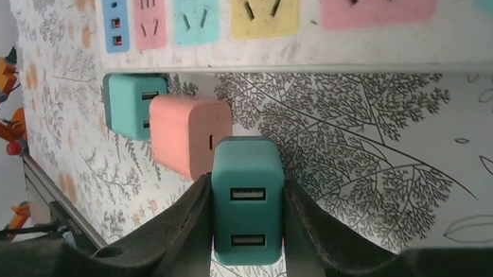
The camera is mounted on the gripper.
Should the gripper move right or left so that it ends up farther from the pink plug seen at <190, 136>?
[1] right [2] left
Answer: 1
Does the white power strip have to move left or right to be centred horizontally in the picture?
[1] right [2] left
Answer: 2
Assuming the pink plug seen at <190, 136> stays put, should the teal plug seen at <247, 200> be carried down or up in the picture to reach it?
[1] down [2] up
Answer: 2
Is the white power strip closer to the camera or farther from it than the pink plug seen at <190, 136>?
[1] closer [2] farther
Answer: 1
Along the camera's axes, how far is it from the white power strip seen at <345, 26> to the teal plug seen at <247, 200> in each of left/right, up/down and forward/back?
[1] left: 2.8 cm, up: 5.3 cm and forward: 2.8 cm [2] left: 2.8 cm, down: 5.3 cm and forward: 2.8 cm [3] right: 2.8 cm, down: 5.3 cm and forward: 2.8 cm [4] right: 2.8 cm, up: 5.3 cm and forward: 2.8 cm
Answer: 2
